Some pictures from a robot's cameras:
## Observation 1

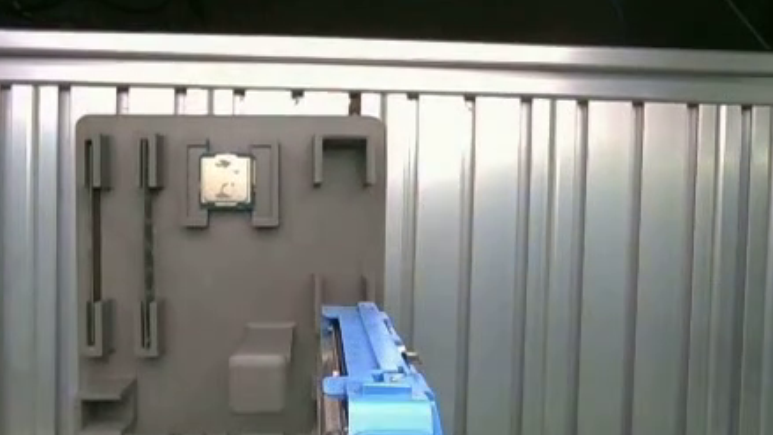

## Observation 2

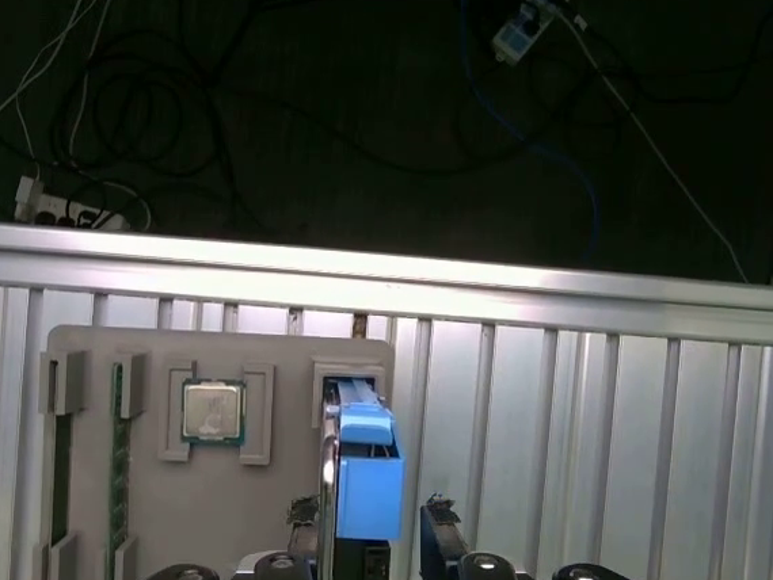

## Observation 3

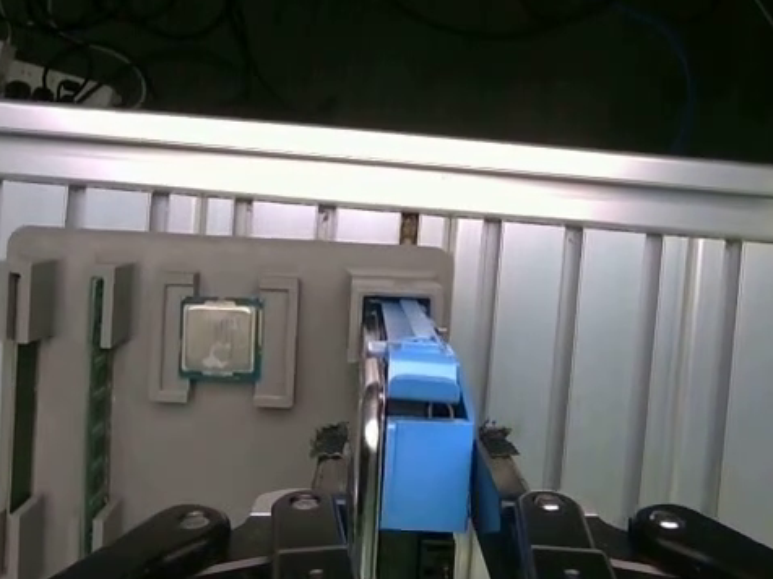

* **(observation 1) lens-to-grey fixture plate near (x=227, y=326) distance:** 0.474m
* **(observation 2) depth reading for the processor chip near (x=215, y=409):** 0.310m
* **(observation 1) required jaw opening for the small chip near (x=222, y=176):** 0.035m
